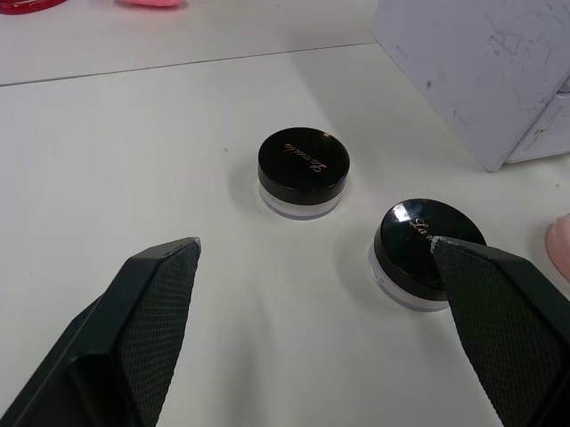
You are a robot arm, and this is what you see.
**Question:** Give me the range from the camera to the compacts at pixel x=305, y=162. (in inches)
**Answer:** 7.8 in

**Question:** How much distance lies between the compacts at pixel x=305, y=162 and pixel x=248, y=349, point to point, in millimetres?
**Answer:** 102 mm

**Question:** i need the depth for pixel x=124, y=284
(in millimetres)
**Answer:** 67 mm

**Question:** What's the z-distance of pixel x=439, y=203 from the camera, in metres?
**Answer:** 0.177 m

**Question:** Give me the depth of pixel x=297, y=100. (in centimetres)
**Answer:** 27.6 cm

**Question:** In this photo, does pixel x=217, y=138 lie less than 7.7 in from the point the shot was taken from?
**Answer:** No

